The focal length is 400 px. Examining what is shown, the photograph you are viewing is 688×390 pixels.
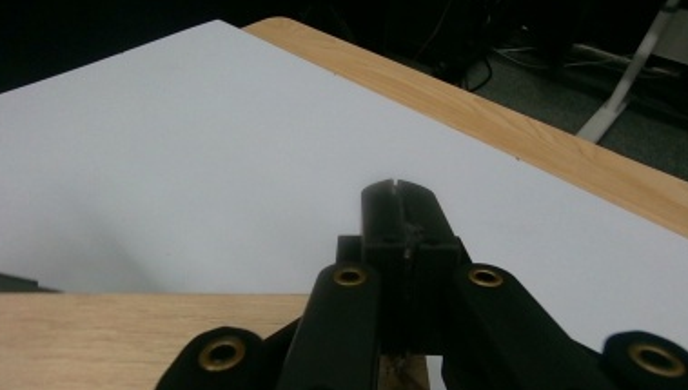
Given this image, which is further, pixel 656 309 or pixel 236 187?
pixel 236 187

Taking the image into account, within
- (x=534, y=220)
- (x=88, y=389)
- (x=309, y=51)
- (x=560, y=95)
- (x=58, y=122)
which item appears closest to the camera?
(x=88, y=389)

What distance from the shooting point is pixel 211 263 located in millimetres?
243

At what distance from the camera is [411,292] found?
0.263 ft

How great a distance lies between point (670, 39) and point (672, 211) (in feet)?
4.431

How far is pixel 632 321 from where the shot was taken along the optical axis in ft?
0.709

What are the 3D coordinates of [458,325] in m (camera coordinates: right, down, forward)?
(0.020, 0.023, 0.069)

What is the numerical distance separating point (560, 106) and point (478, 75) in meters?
0.341

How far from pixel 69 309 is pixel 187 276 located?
158 millimetres

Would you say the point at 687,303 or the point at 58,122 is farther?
the point at 58,122

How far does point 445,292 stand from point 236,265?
0.620ft

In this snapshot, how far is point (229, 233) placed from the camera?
0.260 meters

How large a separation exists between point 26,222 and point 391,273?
28.7 cm

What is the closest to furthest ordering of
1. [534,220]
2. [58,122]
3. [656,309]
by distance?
[656,309]
[534,220]
[58,122]

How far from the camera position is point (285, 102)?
36.8 cm

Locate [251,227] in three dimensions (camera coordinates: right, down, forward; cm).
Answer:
(-6.1, 2.2, 26.3)

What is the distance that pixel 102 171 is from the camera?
30.0 cm

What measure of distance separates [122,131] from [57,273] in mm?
140

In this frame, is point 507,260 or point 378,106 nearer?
point 507,260

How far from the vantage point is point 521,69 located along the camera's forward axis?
1644 mm

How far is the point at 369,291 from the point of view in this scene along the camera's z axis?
0.226 feet

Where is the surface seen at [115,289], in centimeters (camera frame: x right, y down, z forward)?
(-13.2, 5.5, 23.0)

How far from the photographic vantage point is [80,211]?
0.893 feet
